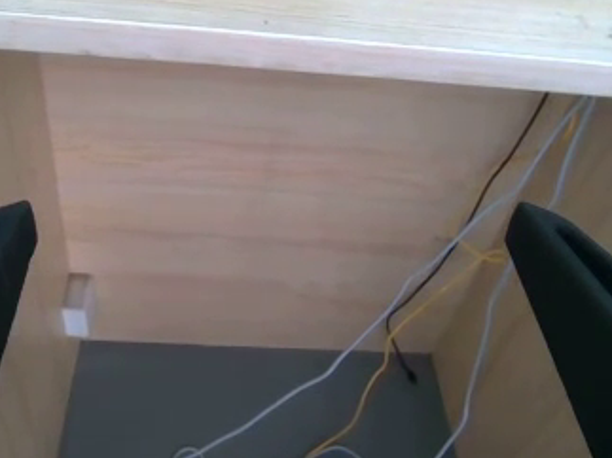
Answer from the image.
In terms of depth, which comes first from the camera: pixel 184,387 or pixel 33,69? Pixel 33,69.
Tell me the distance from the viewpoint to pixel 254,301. 1.148 m.
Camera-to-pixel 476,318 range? 1.141 m.
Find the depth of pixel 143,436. 1.069 m.
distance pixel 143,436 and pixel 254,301 0.314 m.
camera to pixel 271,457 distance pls 1.096 m.
